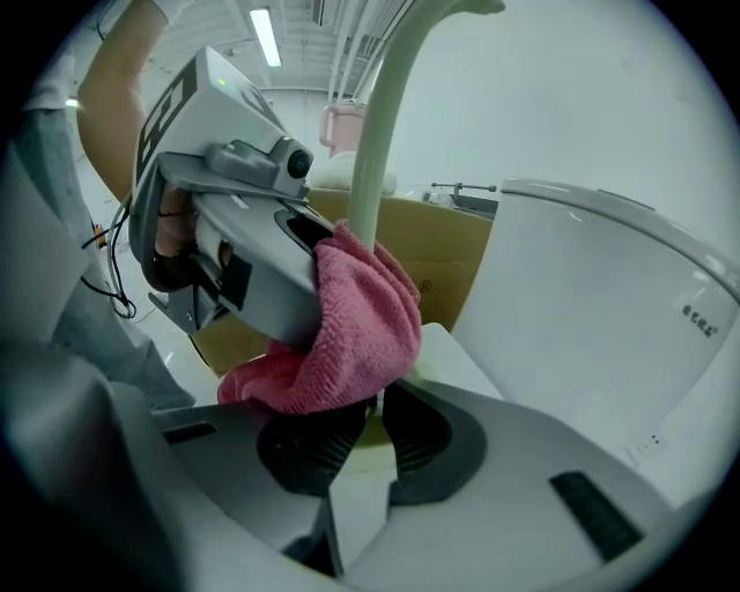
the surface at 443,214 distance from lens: 33.2 cm
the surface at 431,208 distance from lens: 32.0 cm
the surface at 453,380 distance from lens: 22.3 cm
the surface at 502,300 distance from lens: 24.0 cm
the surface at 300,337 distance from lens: 7.3 cm
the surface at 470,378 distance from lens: 22.4 cm
